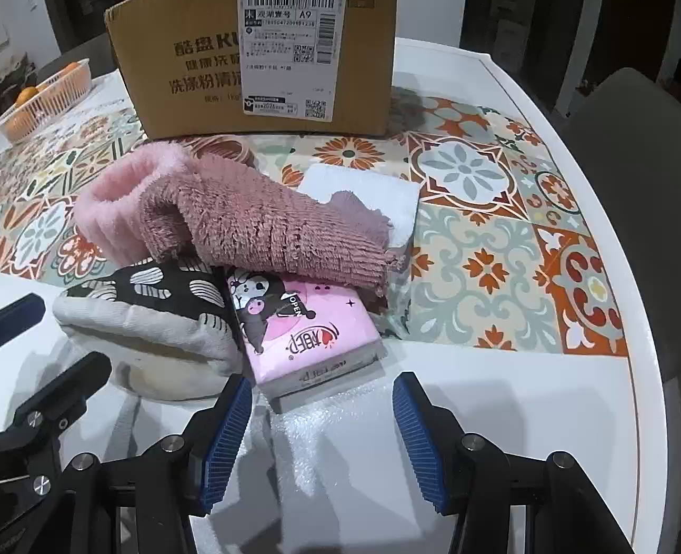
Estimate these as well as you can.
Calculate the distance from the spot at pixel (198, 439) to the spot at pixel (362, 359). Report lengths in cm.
~7.7 centimeters
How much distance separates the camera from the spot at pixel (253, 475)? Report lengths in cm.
~11.3 centimeters
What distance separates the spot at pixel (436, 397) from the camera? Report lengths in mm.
~134 millimeters
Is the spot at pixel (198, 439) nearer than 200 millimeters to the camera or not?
yes
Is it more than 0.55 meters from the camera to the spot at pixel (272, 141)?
no
